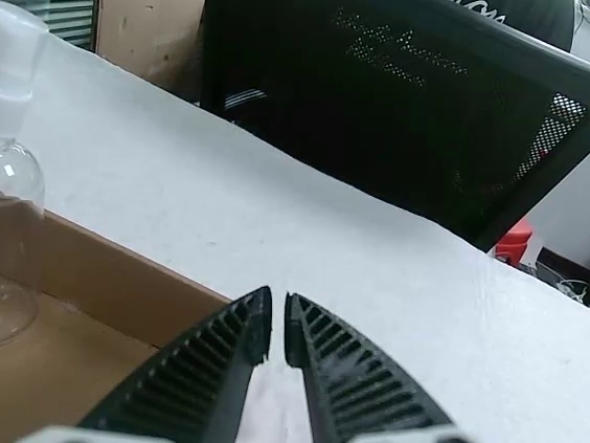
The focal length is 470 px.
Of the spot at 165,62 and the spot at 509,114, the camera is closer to the spot at 509,114.
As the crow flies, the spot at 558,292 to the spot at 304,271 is 23.6 cm.
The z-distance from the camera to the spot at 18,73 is 16.5 cm.
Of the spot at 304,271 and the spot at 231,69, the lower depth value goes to the spot at 304,271.
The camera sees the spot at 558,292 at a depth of 40.3 cm.
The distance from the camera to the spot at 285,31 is 49.1 cm.
